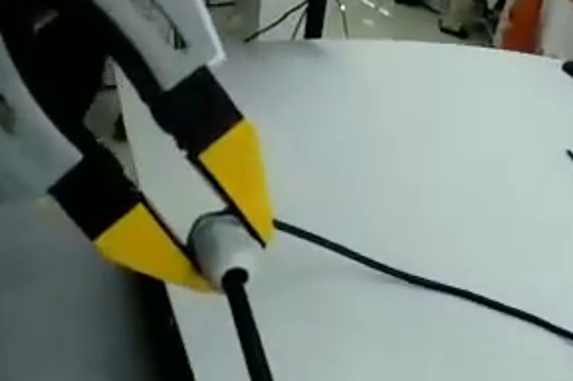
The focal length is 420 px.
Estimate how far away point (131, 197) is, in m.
0.126
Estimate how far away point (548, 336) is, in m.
0.290
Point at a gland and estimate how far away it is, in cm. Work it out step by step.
Location: (219, 245)
Opposite edges: (198, 267), (243, 228)
Size in the image = sqrt((243 - 198)**2 + (267 - 228)**2) = 60 px
Real size ~ 2.0 cm
Distance = focal length * real size / size in the image = 420 * 2.0 / 60 = 14.0 cm
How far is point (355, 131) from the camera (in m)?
0.445
